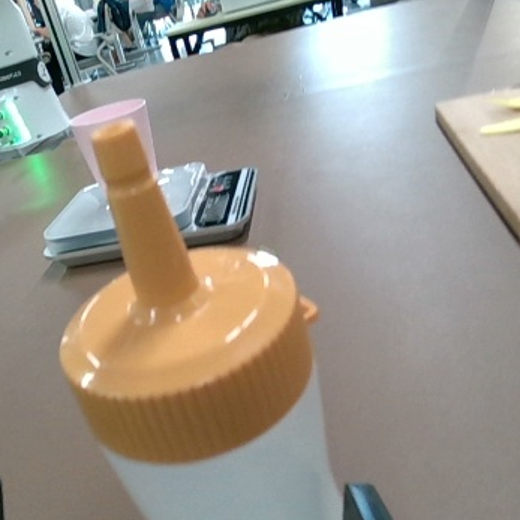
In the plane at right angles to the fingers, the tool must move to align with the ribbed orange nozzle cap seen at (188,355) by 5 mm to the right and 53 mm up.
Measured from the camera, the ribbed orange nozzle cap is 106 mm away.
